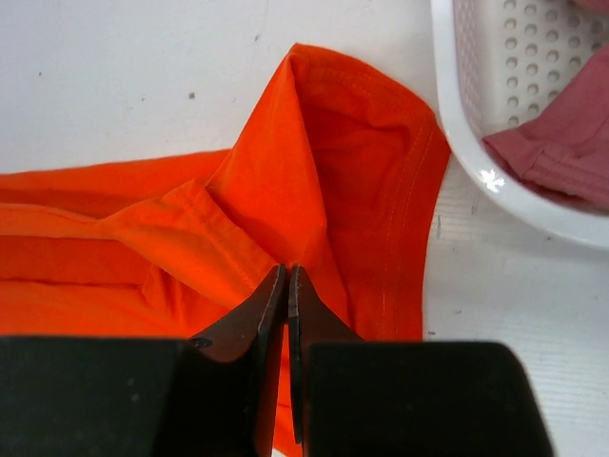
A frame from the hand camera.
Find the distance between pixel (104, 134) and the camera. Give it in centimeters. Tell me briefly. Around 35.7cm.
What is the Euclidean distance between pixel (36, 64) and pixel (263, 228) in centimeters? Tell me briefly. 34.5cm
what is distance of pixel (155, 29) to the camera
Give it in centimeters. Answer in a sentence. Its depth is about 33.5cm.
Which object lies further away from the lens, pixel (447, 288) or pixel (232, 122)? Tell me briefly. Pixel (232, 122), I'd say.
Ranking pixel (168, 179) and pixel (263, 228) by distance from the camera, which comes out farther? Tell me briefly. Pixel (168, 179).
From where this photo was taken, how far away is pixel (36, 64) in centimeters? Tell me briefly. About 39.7cm from the camera.
